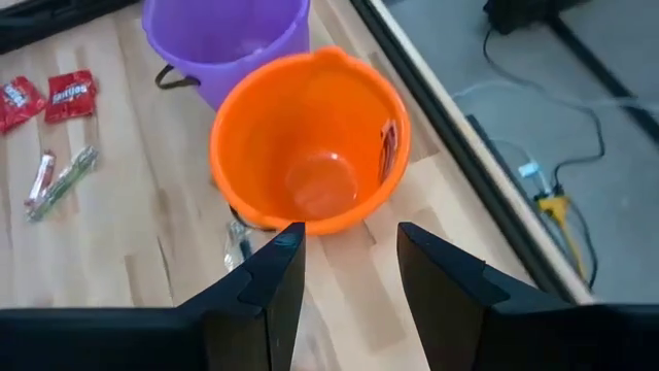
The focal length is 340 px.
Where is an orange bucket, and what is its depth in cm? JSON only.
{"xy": [310, 134], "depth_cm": 37.7}
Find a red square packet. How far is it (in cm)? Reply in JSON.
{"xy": [72, 86], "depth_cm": 49.0}
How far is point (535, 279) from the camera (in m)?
0.337
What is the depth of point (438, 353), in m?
0.079
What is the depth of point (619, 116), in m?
1.293
